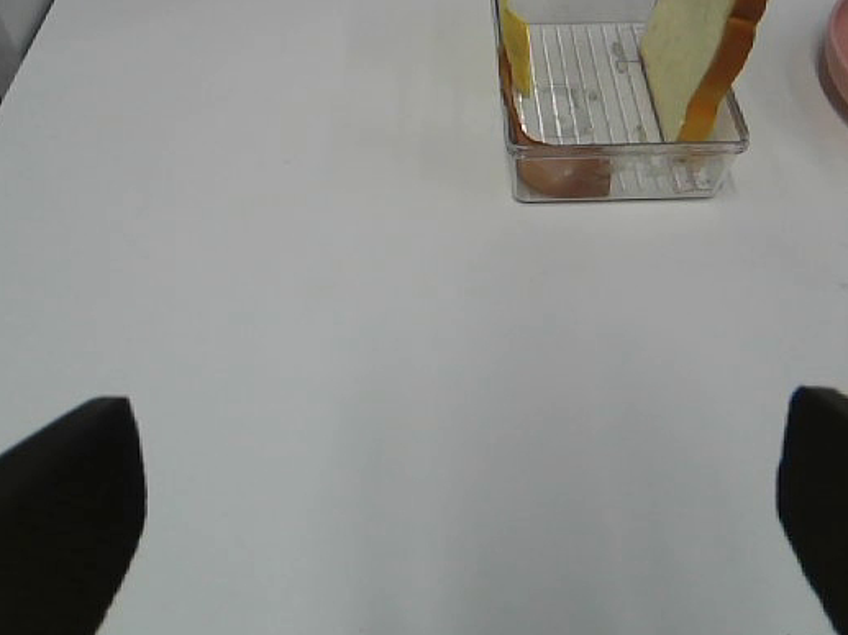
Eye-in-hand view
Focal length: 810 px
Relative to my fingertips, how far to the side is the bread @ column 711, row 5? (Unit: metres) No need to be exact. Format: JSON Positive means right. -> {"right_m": 0.14}
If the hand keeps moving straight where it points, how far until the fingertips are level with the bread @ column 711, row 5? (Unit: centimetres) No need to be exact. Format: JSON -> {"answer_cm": 36}
